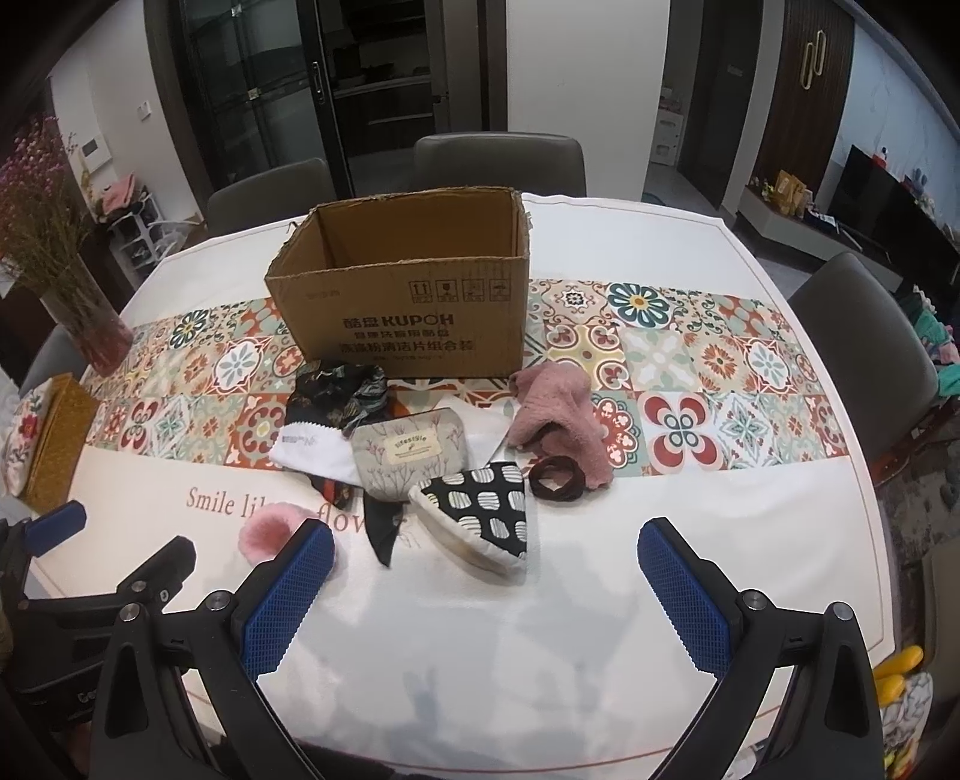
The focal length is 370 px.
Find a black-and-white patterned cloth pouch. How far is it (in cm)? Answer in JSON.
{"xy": [474, 513], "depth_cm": 26.0}
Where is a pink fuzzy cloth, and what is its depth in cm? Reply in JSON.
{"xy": [268, 529], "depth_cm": 27.0}
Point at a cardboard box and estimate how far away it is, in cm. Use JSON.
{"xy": [414, 282], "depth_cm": 28.2}
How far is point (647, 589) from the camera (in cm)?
27.2
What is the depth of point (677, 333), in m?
0.43
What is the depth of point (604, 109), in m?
1.02
